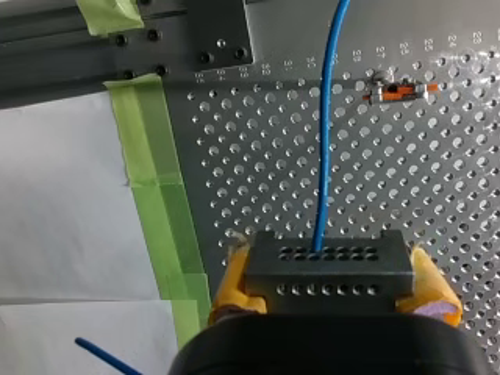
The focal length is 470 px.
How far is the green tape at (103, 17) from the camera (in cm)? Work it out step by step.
True size ≈ 4.8 cm
Edges: (85, 17), (139, 17)
Size in the image = 139 − 85 = 54 px
Distance from the camera = focal length × true size ÷ size in the image = 470 × 4.8 ÷ 54 = 41.8 cm
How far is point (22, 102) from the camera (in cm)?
43.7
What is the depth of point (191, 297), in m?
0.477
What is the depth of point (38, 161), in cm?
45.0
